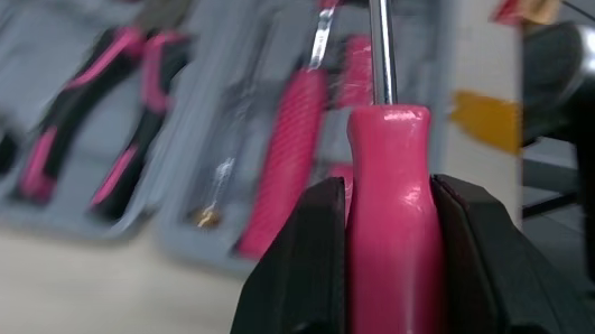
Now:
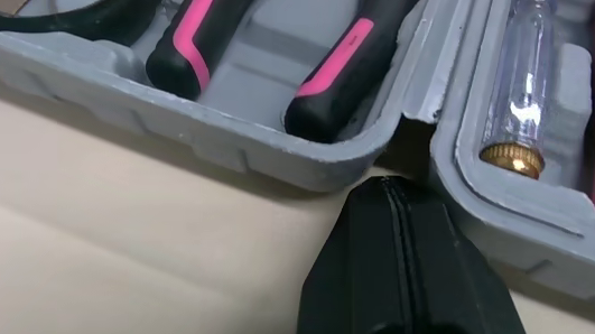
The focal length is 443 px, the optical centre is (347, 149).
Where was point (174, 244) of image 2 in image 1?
[46, 279]
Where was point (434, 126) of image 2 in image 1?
[159, 208]
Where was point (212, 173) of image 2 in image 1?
[62, 240]
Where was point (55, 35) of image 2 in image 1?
out of view
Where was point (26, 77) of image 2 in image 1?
out of view
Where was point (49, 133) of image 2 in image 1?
out of view
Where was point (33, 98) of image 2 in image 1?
out of view
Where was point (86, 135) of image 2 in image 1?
out of view
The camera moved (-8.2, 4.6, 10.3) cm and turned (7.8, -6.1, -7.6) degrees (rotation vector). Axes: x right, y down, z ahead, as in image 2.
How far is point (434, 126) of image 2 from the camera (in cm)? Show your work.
Match in image 1: (159, 208)
Lens distortion: small
Without the rotation = (159, 208) rotated by (-7.8, 6.1, 7.6) degrees = (199, 245)
Disparity in x = 199 − 434 = -235 px
Pixels from centre = 199 − 347 = -148 px
Depth = (focal length × move right − pixels from centre × move ahead) ÷ disparity = (443 × (-8.2) − (-148) × 10.3) ÷ (-235) = (-3632.6 − (-1524.4)) ÷ (-235) = -2108.2 ÷ (-235) = 9.0 cm
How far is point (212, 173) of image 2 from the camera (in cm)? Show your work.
Match in image 1: (62, 240)
Lens distortion: small
Without the rotation = (62, 240) rotated by (-7.8, 6.1, 7.6) degrees = (104, 262)
Disparity in x = 104 − 212 = -108 px
Pixels from centre = 104 − 347 = -243 px
Depth = (focal length × move right − pixels from centre × move ahead) ÷ disparity = (443 × (-8.2) − (-243) × 10.3) ÷ (-108) = (-3632.6 − (-2502.9)) ÷ (-108) = -1129.7 ÷ (-108) = 10.5 cm
